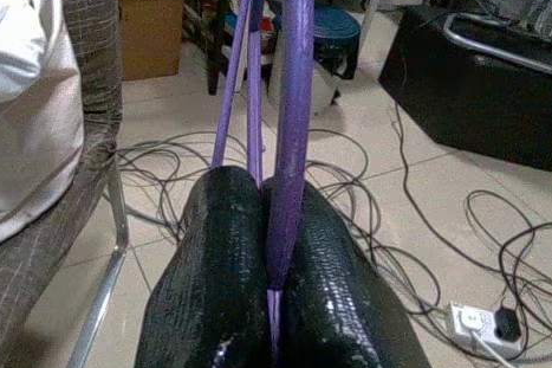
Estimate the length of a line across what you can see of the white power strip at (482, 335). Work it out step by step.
Physical span ≈ 8.6 cm
Edge pixels: (479, 351), (488, 311)
Span in pixels = √((488 - 479)² + (351 - 311)²) = 41 px
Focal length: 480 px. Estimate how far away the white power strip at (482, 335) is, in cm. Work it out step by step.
Distance = focal length · physical span / span in pixels = 480 · 8.6 / 41 = 100.7 cm
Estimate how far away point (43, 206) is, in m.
0.628
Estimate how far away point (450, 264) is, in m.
1.179
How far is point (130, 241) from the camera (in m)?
1.134
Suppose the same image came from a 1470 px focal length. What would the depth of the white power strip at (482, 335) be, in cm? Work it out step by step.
Distance = focal length · physical span / span in pixels = 1470 · 8.6 / 41 = 308.3 cm
